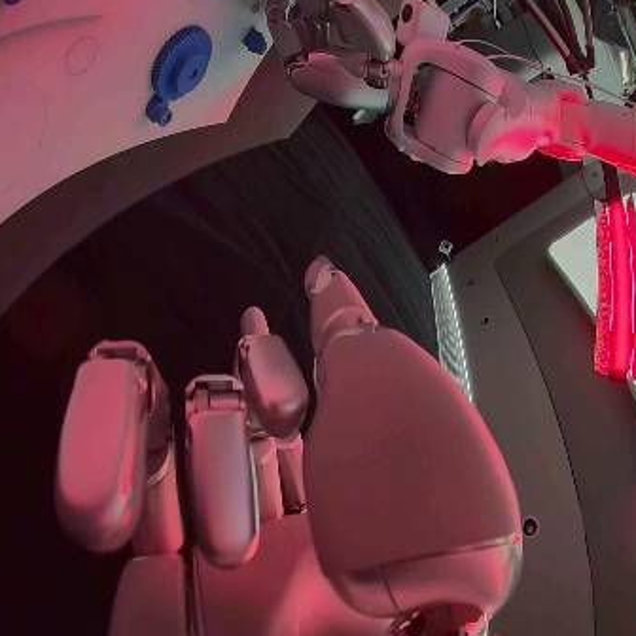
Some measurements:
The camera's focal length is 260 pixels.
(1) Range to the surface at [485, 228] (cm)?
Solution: about 270.4 cm
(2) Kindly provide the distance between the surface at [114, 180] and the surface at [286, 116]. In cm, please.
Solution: about 46.3 cm
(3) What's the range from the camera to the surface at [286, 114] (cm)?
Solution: about 54.8 cm
